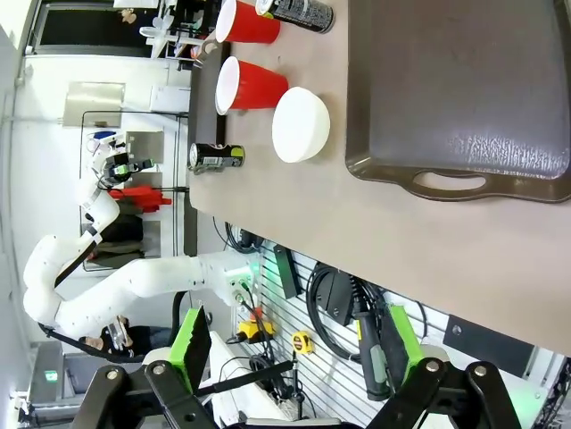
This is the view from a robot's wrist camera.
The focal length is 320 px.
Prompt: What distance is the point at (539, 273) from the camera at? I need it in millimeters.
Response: 228 millimeters

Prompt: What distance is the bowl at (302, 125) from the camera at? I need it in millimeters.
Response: 449 millimeters

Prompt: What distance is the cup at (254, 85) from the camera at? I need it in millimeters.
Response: 509 millimeters

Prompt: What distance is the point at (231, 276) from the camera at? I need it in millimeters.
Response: 980 millimeters

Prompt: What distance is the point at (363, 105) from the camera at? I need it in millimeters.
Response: 393 millimeters

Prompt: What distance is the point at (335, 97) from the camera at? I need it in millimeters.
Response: 455 millimeters

